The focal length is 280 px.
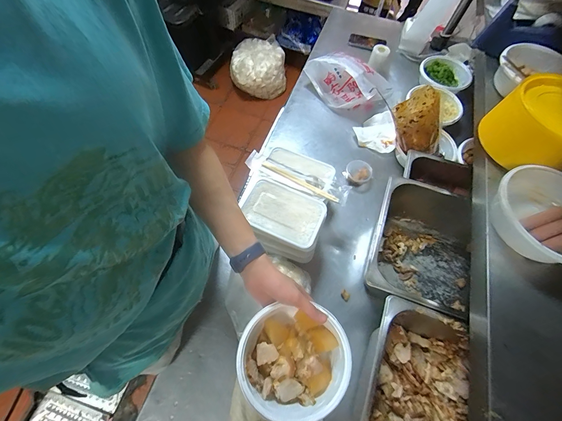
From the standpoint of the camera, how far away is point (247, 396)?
399 mm

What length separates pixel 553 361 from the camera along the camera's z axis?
386 millimetres

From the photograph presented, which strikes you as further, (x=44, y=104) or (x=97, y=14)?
(x=97, y=14)

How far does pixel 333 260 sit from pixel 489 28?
73.7cm

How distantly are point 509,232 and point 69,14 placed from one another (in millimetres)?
583

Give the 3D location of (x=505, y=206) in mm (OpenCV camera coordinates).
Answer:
(352, -6, 436)

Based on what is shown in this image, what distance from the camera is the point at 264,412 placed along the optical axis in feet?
1.299

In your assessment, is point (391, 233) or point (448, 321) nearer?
point (448, 321)

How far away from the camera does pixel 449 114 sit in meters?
0.887

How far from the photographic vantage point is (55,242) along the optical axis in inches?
8.16

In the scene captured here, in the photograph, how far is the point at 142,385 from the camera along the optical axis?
1185 millimetres

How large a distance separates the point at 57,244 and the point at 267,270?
0.277 m

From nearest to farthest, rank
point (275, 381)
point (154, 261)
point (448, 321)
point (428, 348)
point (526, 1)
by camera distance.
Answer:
point (154, 261) → point (275, 381) → point (448, 321) → point (428, 348) → point (526, 1)

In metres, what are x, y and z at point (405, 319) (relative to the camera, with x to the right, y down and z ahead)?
(0.251, 0.221, 0.562)

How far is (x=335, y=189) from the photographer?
62.8cm

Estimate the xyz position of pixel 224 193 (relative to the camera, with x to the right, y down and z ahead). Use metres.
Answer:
(-0.090, -0.028, 0.448)

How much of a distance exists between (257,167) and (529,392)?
58.8 cm

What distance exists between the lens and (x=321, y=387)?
1.430ft

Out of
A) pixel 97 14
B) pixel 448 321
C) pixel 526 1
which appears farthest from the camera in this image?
pixel 526 1

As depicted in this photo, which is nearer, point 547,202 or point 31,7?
point 31,7

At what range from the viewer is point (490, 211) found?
473mm

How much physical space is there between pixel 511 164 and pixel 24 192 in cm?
75.1

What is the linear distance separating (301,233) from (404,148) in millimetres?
418
